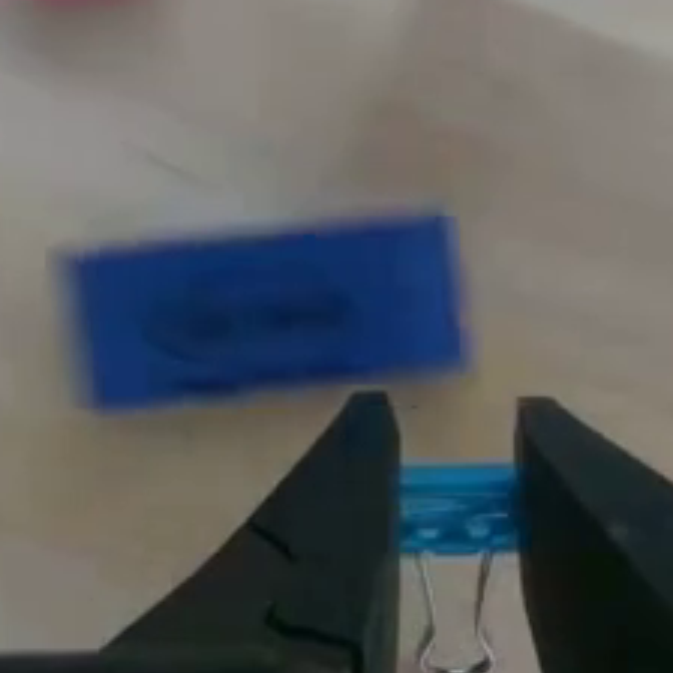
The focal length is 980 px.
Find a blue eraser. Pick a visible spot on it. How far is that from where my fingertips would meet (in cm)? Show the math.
Where the fingertips would meet: pixel (481, 434), depth ≈ 10.9 cm
Blue eraser: pixel (262, 307), depth ≈ 12.7 cm
Forward = object depth - fingertip depth = 12.7 - 10.9 = 1.8 cm
Right of the fingertips ≈ -2.7 cm
Down from the fingertips ≈ -1.3 cm
Straight-line distance = sqrt(forward^2 + right^2 + down^2) = sqrt(1.8^2 + (-2.7)^2 + (-1.3)^2) = 3.5 cm
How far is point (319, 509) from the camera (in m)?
0.07
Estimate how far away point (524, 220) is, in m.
0.13
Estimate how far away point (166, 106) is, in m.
0.13
